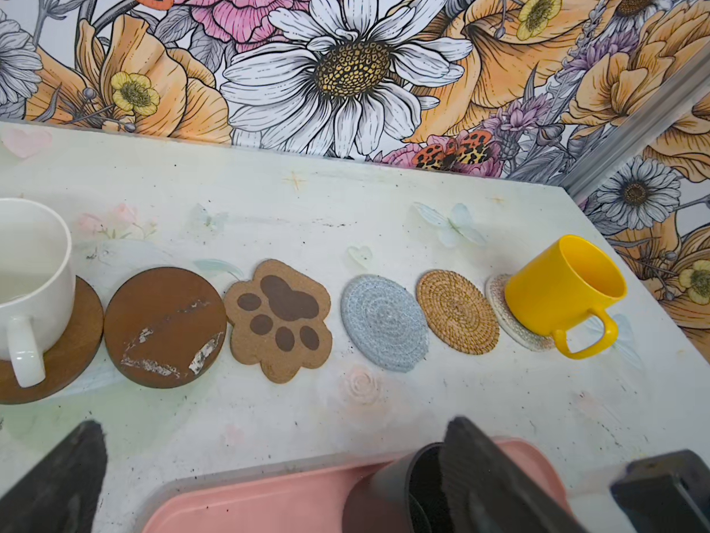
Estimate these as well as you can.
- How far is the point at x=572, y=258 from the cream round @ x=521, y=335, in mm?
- Somewhere around 108 millimetres.
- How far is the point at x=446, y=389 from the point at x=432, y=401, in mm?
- Somewhere around 25 millimetres.
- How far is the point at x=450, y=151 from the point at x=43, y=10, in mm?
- Somewhere around 622 millimetres.
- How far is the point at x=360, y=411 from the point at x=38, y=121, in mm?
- Somewhere around 508 millimetres.
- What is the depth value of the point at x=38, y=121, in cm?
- Depth: 41.7 centimetres.
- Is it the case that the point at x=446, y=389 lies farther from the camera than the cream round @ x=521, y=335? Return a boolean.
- False
